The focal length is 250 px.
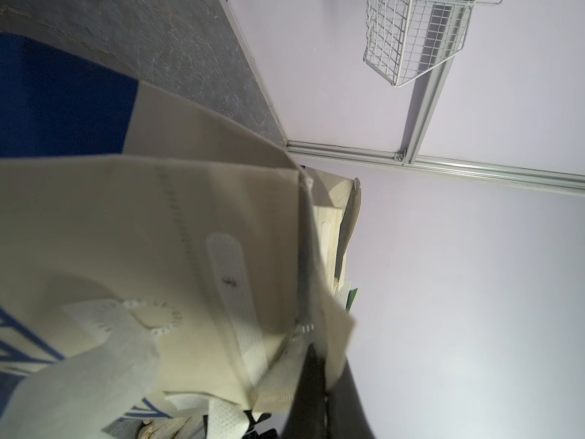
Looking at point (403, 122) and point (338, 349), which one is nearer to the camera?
point (338, 349)

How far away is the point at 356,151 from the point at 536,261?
57.2cm

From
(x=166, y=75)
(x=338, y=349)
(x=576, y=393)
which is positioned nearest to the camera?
(x=338, y=349)

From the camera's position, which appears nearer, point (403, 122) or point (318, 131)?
point (403, 122)

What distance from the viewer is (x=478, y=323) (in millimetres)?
599

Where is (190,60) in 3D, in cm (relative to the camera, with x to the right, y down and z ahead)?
(-15.0, -22.3, 38.6)

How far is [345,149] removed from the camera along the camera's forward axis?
2.569 feet

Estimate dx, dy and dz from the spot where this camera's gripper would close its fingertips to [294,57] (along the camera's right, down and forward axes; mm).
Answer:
(-3, -382, 442)

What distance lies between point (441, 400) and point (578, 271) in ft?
1.56

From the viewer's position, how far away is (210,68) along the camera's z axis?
429 mm

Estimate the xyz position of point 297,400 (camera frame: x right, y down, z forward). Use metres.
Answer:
(0.002, 0.045, 0.067)

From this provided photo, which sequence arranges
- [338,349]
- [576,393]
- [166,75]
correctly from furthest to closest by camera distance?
[576,393], [166,75], [338,349]

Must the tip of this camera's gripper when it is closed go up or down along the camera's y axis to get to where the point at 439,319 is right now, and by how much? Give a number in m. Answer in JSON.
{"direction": "down", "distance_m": 0.201}

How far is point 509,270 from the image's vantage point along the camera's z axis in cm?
60.5

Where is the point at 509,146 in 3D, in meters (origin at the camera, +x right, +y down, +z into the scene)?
(0.552, -0.175, 0.566)

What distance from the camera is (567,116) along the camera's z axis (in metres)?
0.45

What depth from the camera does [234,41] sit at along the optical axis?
474mm

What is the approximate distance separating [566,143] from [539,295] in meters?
0.36

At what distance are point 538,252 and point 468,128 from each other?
1.232 feet

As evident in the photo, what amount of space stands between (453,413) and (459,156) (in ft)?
2.06

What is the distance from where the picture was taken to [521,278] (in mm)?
594

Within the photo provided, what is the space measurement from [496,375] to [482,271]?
0.783 feet

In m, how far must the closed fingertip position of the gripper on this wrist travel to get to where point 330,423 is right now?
0.03

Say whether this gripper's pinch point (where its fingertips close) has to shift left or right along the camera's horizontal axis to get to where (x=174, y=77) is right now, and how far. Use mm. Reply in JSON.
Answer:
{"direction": "left", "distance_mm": 174}

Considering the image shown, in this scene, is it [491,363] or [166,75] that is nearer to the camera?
[166,75]

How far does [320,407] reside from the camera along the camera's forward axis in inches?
2.58

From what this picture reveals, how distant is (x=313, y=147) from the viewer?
814 millimetres
